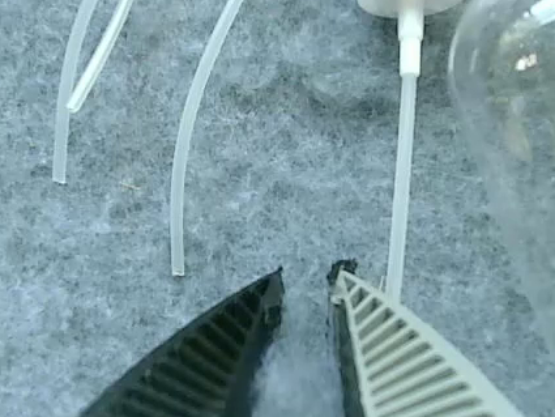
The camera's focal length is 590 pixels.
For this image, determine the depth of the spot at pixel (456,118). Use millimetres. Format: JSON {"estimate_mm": 130}
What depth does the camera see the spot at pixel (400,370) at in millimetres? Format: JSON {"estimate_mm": 97}
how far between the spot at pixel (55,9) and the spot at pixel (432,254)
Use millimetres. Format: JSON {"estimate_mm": 115}
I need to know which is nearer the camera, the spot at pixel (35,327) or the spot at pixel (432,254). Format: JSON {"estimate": "spot at pixel (432,254)"}
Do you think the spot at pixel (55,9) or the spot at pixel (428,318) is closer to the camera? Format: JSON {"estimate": "spot at pixel (428,318)"}
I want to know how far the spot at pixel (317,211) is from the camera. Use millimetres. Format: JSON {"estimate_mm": 137}
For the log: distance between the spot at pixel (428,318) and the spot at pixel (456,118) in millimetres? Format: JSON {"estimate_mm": 45}
